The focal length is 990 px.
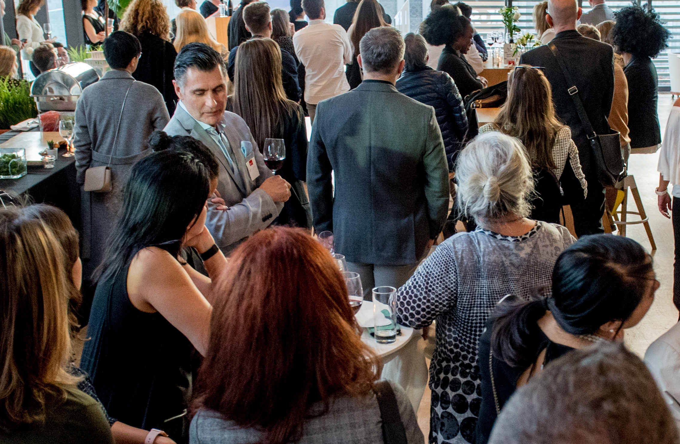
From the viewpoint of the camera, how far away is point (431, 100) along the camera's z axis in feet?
16.2

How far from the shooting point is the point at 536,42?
8.22 m

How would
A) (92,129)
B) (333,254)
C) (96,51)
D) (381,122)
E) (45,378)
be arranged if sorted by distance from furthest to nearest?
(96,51) → (92,129) → (381,122) → (333,254) → (45,378)

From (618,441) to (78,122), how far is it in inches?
175

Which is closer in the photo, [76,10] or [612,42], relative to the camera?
[612,42]

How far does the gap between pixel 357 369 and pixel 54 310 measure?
1.79 feet

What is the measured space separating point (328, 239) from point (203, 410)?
193 centimetres

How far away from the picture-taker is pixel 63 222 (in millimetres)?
2235

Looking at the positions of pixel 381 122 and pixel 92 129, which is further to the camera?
pixel 92 129

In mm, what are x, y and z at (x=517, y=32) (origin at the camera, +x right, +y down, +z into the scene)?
(1814, -1925, 10101)

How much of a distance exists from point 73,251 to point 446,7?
434 centimetres

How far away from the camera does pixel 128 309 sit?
8.12 feet

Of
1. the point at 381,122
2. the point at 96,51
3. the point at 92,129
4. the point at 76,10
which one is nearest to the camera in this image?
the point at 381,122

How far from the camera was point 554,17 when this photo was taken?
5786mm

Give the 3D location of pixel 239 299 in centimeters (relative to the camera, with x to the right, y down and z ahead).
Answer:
(-18, 15, 190)

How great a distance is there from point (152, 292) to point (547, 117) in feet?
7.60

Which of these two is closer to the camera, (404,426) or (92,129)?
(404,426)

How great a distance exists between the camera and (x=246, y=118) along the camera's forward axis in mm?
4856

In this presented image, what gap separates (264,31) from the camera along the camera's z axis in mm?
6983

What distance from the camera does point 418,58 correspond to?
5396mm

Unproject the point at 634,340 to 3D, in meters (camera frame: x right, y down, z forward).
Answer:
(1.51, 0.61, 4.93)

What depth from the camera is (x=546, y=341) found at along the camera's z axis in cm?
211

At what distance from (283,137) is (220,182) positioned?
3.19 ft
